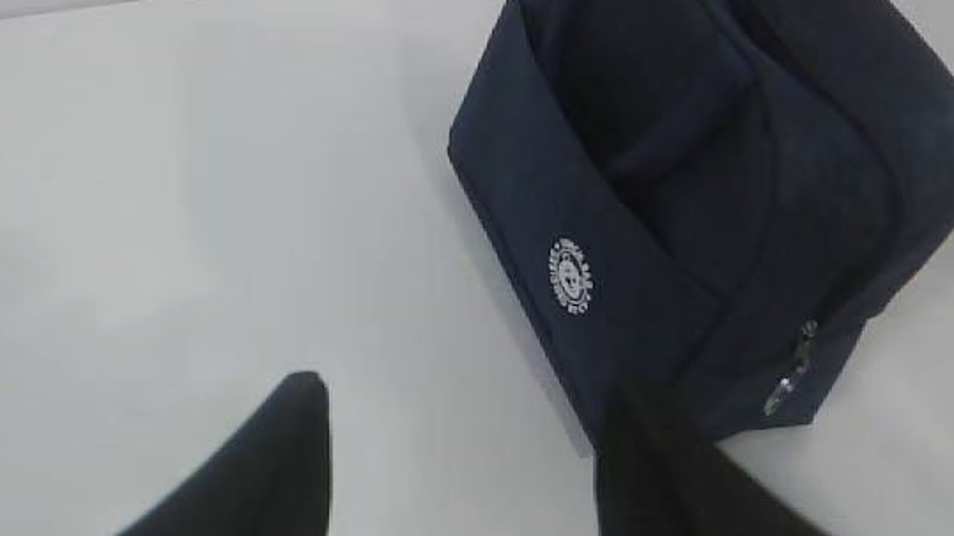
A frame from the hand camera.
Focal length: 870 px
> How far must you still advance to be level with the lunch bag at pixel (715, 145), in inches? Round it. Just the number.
8
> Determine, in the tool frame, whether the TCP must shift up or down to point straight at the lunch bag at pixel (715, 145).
down
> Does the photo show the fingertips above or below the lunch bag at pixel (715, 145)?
below
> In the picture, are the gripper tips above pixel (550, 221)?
no
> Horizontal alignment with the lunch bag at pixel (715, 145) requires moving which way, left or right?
right
